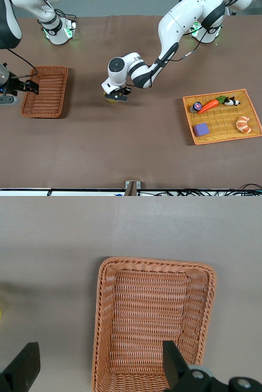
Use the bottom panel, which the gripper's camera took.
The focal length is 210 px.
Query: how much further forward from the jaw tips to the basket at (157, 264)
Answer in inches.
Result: About 10.5 in along the axis.
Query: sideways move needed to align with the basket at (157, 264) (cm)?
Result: 9.9 cm right, approximately.
